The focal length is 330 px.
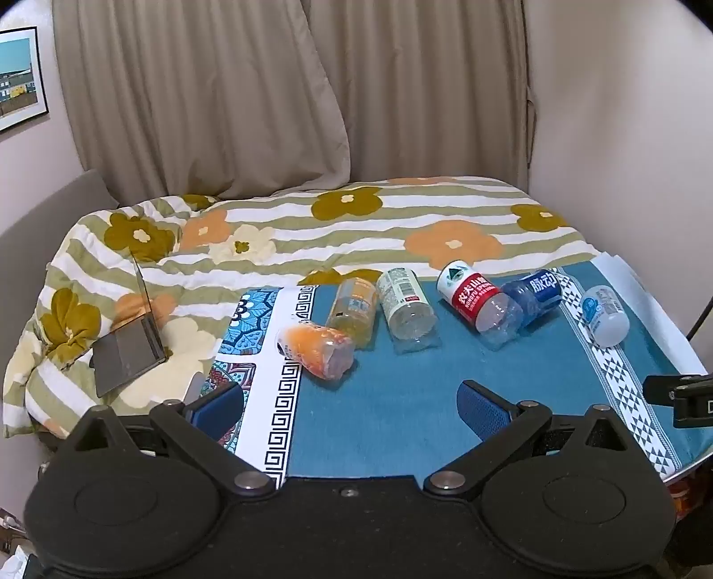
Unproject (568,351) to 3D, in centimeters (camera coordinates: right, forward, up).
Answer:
(29.9, 38.1, -5.9)

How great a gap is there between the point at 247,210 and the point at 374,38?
2.946ft

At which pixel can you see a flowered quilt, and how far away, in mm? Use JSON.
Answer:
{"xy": [311, 226], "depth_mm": 1122}

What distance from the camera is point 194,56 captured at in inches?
39.85

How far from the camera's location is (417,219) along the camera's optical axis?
106.4 cm

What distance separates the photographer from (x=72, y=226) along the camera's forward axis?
1.00m

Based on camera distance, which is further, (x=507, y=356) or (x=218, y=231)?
(x=218, y=231)

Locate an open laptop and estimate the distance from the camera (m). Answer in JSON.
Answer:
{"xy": [129, 352], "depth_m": 0.725}

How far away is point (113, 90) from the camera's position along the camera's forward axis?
3.259 ft

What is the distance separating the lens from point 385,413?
359mm

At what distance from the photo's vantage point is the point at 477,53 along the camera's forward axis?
1.07 m

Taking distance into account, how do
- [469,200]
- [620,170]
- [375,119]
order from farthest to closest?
[375,119], [469,200], [620,170]

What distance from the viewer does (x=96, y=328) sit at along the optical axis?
2.578ft

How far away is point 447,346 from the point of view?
421 millimetres

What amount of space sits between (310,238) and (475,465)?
3.442 ft

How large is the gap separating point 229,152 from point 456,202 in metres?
1.04

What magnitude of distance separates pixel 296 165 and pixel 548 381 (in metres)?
1.34

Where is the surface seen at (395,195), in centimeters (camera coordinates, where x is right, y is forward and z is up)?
(17.3, 118.6, 42.3)

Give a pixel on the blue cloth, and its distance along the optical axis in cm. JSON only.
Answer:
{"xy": [391, 400], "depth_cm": 37.0}

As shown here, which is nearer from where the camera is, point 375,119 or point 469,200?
point 469,200
